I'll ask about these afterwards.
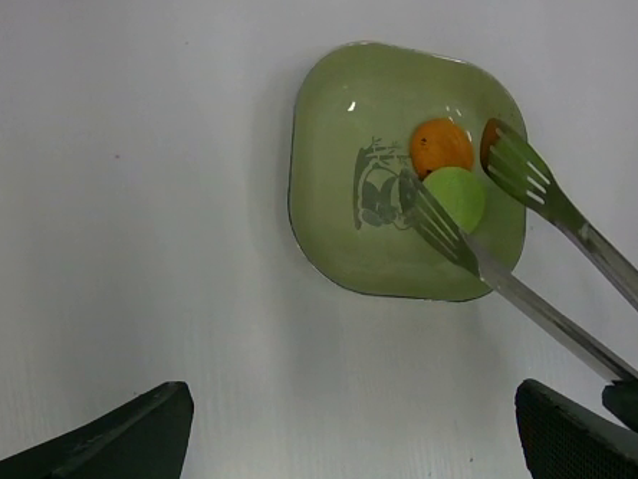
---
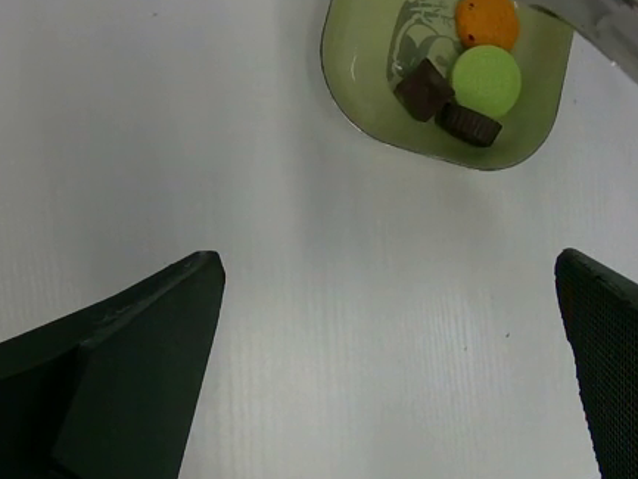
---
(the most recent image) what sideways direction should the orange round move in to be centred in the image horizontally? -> Left.
